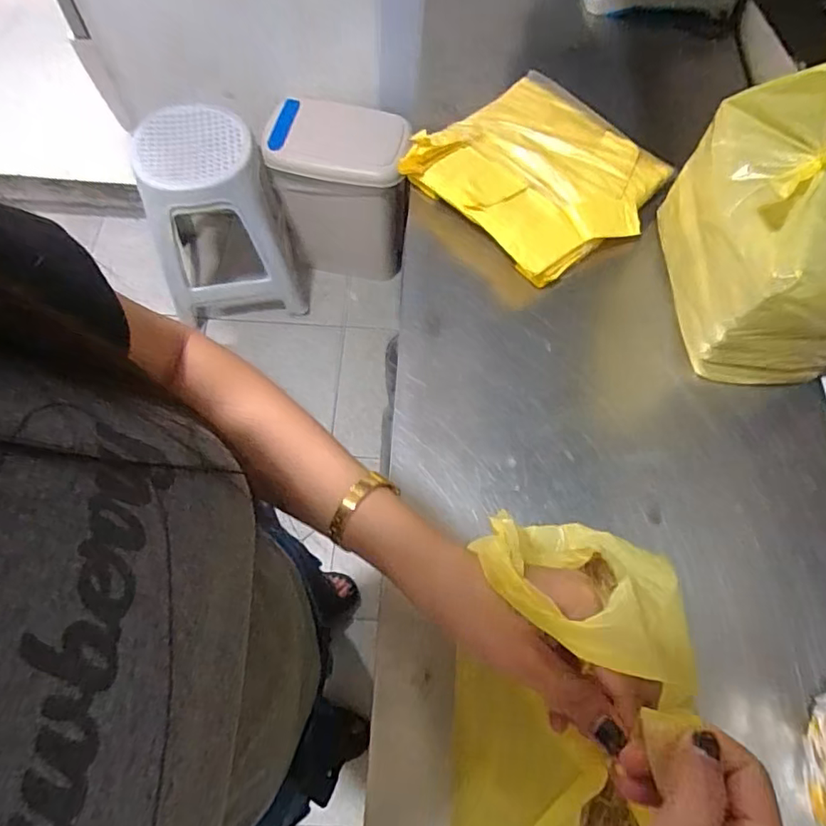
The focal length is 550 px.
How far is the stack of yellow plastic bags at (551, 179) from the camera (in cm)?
72.0
